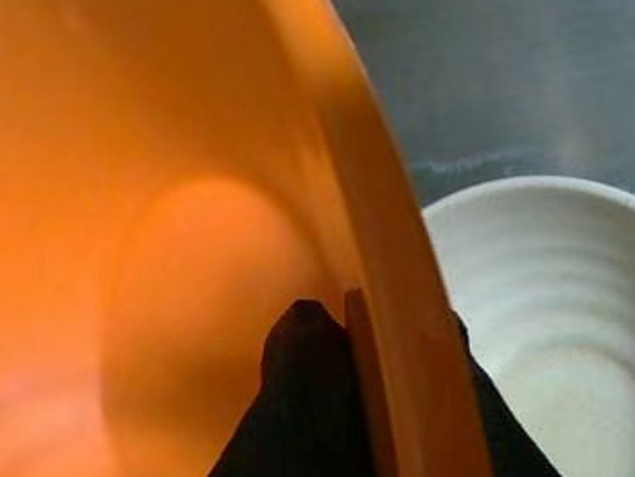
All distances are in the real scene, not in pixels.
| distance the spot at (456, 350) to the spot at (189, 194) | 0.080 m |
| distance the spot at (85, 234) to the spot at (513, 4) | 0.195 m |
| distance the spot at (54, 174) to the spot at (535, 346) | 0.154 m |
| the spot at (535, 346) distance to camera | 0.226 m |
| the spot at (54, 174) observed depth | 0.149 m |
